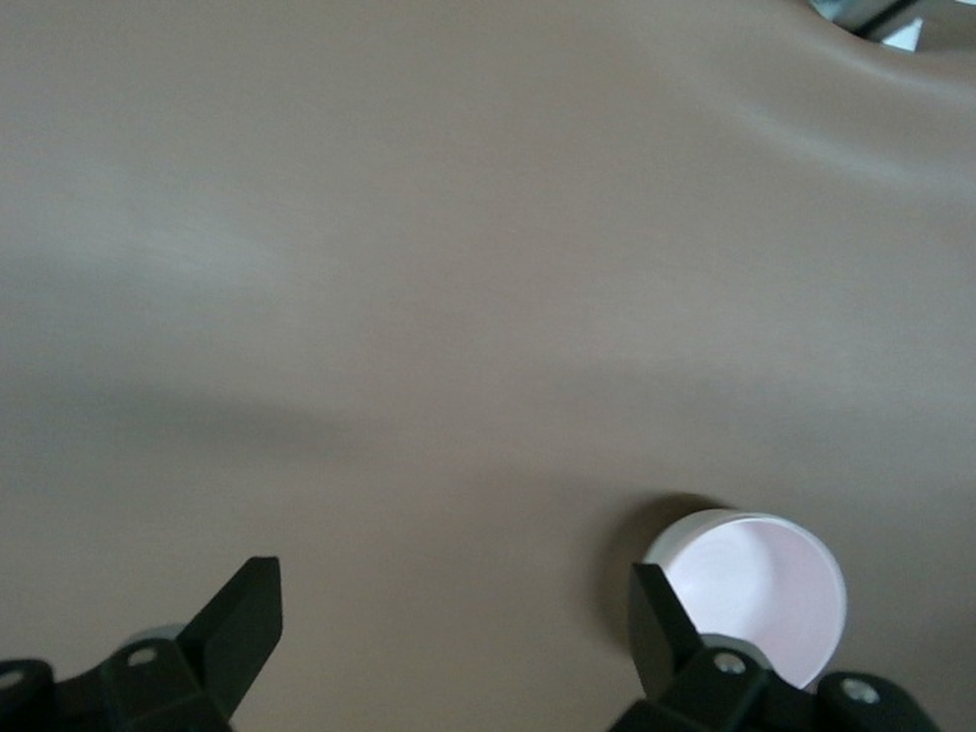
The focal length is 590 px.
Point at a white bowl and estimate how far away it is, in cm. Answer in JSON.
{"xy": [754, 578], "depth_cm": 36.4}
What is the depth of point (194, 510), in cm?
35.8
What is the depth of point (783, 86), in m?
0.365
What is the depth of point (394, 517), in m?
0.366
